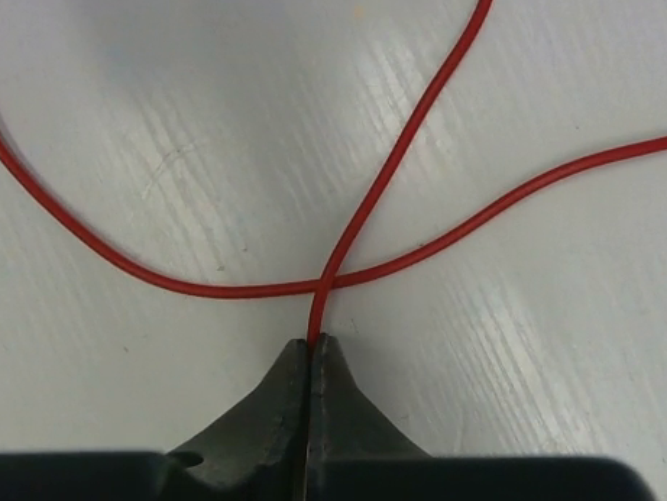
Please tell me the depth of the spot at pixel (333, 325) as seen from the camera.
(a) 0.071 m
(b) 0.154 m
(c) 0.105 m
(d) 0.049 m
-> b
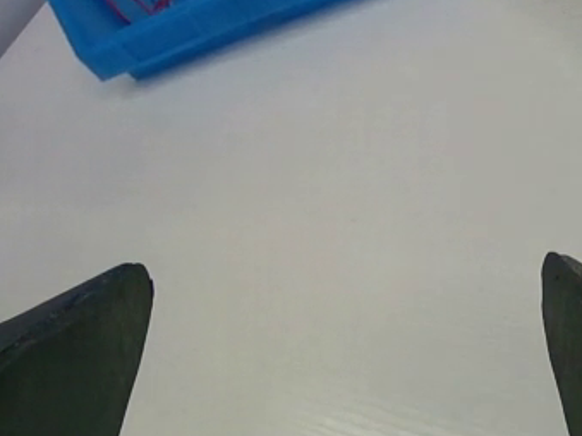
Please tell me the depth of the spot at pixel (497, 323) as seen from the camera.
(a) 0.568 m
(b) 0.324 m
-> b
